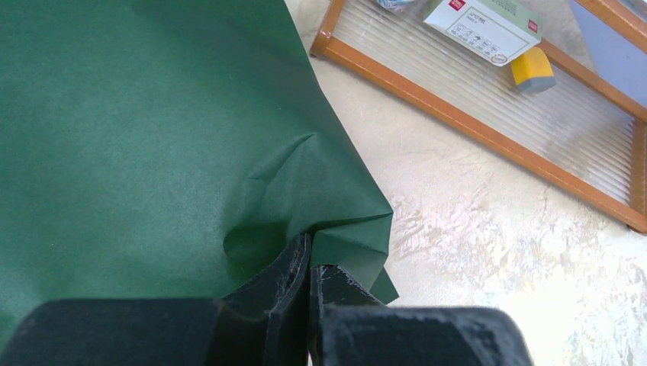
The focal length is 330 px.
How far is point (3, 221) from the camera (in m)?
0.17
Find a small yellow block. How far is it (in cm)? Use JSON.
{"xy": [533, 74], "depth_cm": 38.2}
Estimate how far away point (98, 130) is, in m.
0.17
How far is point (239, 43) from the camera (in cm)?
19.0
